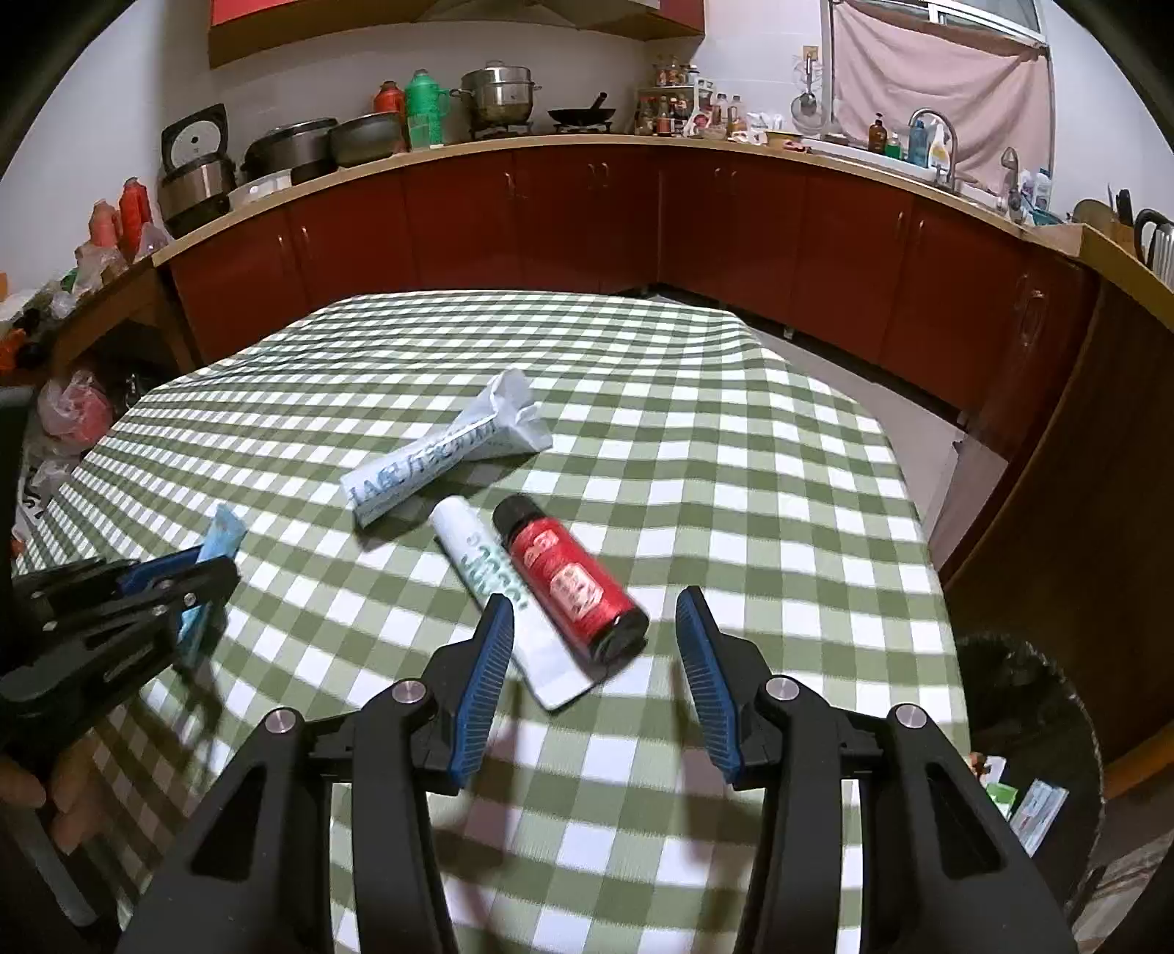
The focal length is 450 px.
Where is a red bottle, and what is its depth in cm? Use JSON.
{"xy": [588, 607], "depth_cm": 13.2}
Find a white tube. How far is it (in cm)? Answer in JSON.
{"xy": [556, 674], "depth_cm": 13.7}
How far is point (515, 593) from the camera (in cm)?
15.2
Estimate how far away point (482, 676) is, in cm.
8.5
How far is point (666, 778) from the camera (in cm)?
10.9
